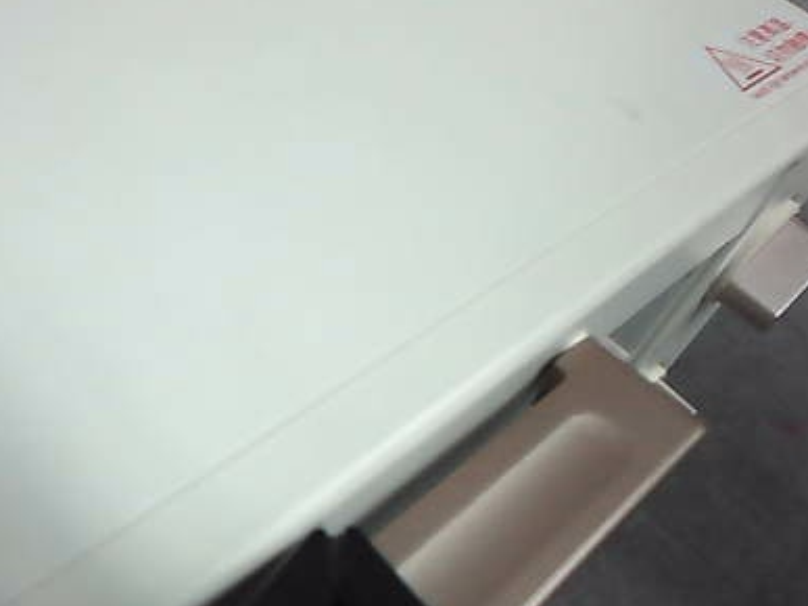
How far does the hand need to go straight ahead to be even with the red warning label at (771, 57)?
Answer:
0.138 m
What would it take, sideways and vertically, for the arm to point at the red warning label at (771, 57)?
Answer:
right: 0.105 m and up: 0.051 m
